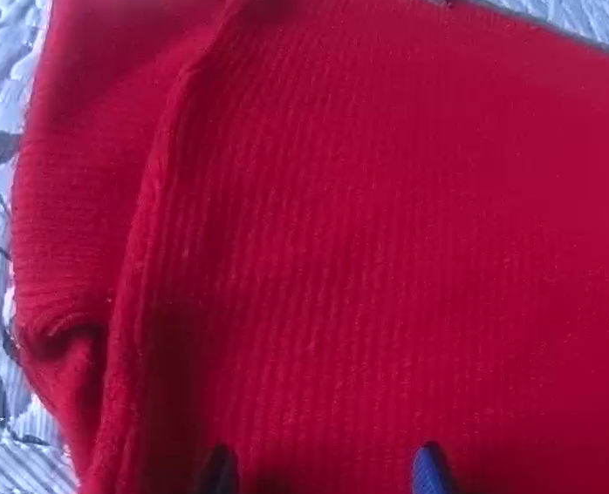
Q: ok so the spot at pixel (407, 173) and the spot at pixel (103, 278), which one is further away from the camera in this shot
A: the spot at pixel (407, 173)
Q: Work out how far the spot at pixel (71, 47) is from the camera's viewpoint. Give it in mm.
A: 172 millimetres
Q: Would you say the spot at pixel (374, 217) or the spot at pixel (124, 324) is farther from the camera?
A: the spot at pixel (374, 217)
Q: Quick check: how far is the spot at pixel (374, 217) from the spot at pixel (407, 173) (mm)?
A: 23 millimetres
